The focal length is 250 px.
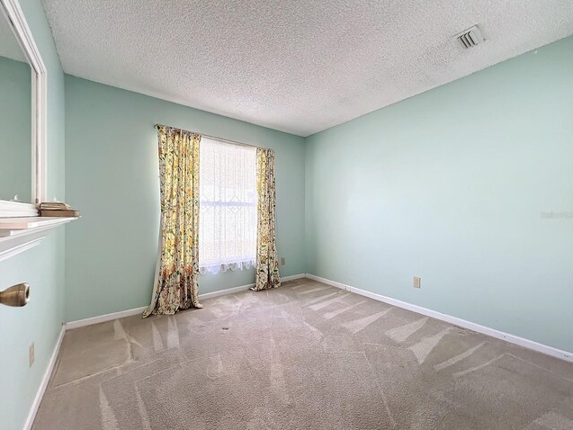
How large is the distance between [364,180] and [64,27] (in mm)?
3268

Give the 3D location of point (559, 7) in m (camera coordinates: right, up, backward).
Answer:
(1.81, 1.37, -1.62)

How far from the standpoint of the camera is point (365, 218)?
338 centimetres

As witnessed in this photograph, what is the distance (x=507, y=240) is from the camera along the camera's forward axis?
2187mm

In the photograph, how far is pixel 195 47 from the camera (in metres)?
1.99

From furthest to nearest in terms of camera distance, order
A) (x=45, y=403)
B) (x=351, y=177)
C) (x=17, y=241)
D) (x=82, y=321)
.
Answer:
(x=351, y=177) > (x=82, y=321) > (x=45, y=403) > (x=17, y=241)

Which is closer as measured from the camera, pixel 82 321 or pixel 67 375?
pixel 67 375

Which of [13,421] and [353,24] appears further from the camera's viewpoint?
[353,24]

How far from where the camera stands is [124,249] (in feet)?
8.75

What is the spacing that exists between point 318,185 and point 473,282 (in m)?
2.40

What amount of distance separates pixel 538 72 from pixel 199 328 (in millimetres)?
3744

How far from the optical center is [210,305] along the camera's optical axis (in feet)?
9.91

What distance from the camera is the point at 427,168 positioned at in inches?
108

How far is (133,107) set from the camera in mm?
2722

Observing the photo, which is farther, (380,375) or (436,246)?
(436,246)

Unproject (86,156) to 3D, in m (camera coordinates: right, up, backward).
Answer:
(-2.00, 0.58, -2.47)

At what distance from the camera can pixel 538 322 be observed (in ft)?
6.65

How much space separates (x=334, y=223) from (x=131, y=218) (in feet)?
8.82

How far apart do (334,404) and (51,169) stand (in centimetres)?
250

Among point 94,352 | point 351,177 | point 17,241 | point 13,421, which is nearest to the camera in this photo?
point 17,241

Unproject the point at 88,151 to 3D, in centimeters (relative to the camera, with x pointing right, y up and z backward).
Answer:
(-199, 64, -248)

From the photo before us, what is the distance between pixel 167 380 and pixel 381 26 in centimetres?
290

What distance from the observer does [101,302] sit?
2539mm
